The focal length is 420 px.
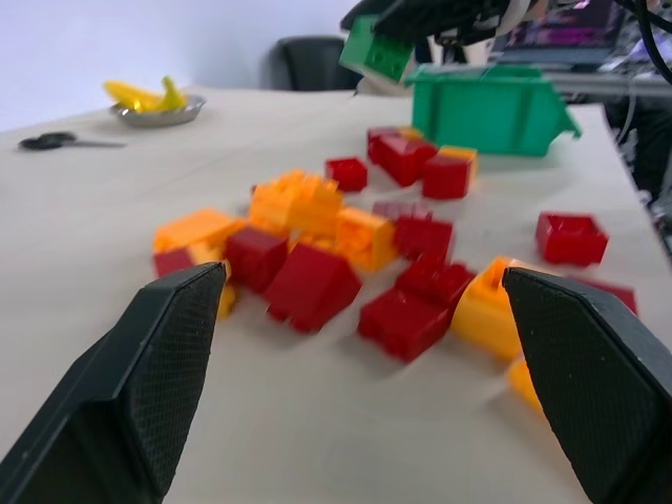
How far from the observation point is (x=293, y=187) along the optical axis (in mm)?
251

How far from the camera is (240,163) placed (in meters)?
0.465

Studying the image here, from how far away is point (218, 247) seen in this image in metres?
0.244

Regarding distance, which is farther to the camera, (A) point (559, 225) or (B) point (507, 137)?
(B) point (507, 137)

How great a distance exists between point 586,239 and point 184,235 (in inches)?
9.24

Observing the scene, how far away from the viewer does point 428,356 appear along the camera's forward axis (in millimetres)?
192

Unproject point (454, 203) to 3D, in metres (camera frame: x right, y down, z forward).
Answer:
(0.099, -0.042, 0.347)

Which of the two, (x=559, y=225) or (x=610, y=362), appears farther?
(x=559, y=225)

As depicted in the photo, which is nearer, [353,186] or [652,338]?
[652,338]

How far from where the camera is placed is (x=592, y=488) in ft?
0.225

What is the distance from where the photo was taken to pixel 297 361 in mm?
193

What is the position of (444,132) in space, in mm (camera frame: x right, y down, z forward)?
(122, -136, 466)

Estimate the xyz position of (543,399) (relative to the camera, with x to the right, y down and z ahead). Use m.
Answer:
(0.043, 0.030, 0.084)

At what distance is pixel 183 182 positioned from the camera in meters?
0.412

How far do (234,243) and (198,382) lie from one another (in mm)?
154

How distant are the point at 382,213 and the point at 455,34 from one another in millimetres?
174

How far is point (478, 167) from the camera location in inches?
16.83

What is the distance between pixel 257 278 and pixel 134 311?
16.0 cm

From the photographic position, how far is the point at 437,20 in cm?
31.4

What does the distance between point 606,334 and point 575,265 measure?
0.693ft

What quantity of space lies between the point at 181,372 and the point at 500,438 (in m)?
0.128

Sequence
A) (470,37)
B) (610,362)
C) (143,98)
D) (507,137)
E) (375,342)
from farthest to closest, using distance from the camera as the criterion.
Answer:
(143,98), (507,137), (470,37), (375,342), (610,362)

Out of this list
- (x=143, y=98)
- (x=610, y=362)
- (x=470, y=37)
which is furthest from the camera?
(x=143, y=98)
